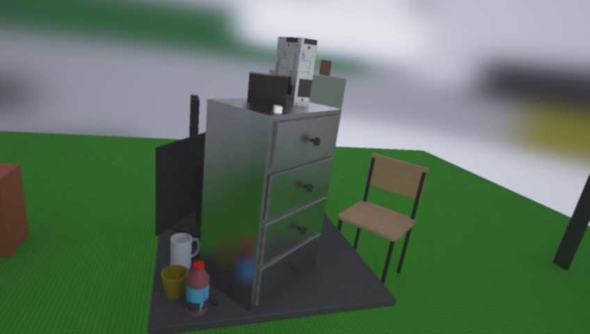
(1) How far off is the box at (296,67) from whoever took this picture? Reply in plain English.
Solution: The distance from the camera to the box at (296,67) is 1.05 m.
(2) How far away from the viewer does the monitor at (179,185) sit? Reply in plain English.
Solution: The estimated depth of the monitor at (179,185) from the camera is 1.33 m.
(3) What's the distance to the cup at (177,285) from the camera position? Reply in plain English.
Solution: From the viewpoint of this photo, the cup at (177,285) is 1.04 m away.
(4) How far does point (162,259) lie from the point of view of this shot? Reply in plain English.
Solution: Point (162,259) is at a depth of 1.25 m.
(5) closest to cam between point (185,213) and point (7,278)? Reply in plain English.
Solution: Point (185,213) and point (7,278) differ in depth, and the closer of them is point (185,213).
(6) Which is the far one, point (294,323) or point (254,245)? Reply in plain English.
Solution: Between point (294,323) and point (254,245), the object deeper in the scene is point (294,323).
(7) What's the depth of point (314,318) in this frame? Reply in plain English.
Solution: Point (314,318) sits 2.04 m from the camera.
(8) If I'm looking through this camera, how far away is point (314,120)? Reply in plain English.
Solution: Point (314,120) is at a depth of 1.01 m.
